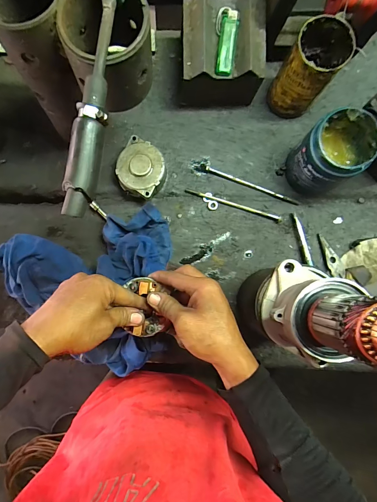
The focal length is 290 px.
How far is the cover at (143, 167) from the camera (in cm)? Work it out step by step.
Opposite edges: (152, 144), (128, 194)
Physical span ≈ 9.1 cm
Span in pixels = √((152 − 128)² + (194 − 144)²) = 55 px
Distance = focal length × physical span ÷ span in pixels = 290 × 9.1 ÷ 55 = 48.0 cm
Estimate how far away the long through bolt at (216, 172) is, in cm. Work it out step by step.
Opposite edges: (193, 166), (298, 202)
Physical span ≈ 18.9 cm
Span in pixels = √((298 − 193)² + (202 − 166)²) = 111 px
Distance = focal length × physical span ÷ span in pixels = 290 × 18.9 ÷ 111 = 49.4 cm
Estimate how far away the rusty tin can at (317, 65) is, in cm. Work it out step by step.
Opposite edges: (346, 20), (269, 108)
Physical span ≈ 17.6 cm
Span in pixels = √((346 − 269)² + (108 − 20)²) = 117 px
Distance = focal length × physical span ÷ span in pixels = 290 × 17.6 ÷ 117 = 43.6 cm
